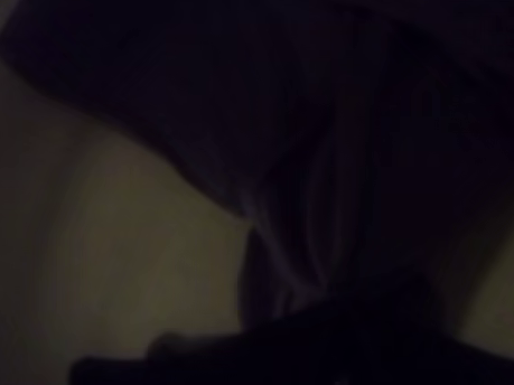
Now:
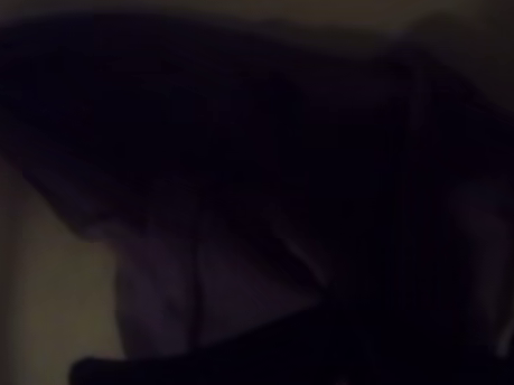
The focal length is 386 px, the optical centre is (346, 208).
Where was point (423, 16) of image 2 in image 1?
out of view
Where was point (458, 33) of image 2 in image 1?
out of view
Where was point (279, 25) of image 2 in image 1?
out of view
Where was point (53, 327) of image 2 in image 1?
[157, 152]
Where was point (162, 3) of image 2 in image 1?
out of view
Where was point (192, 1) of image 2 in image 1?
out of view
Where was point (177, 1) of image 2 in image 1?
out of view
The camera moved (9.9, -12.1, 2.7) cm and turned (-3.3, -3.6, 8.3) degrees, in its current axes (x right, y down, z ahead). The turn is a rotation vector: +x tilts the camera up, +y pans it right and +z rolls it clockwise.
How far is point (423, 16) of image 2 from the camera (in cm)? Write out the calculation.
Match in image 1: out of view, so can't triangulate
Depth by eye ≈ 17.7 cm
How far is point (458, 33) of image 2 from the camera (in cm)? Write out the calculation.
Match in image 1: out of view, so can't triangulate
Depth by eye ≈ 17.3 cm
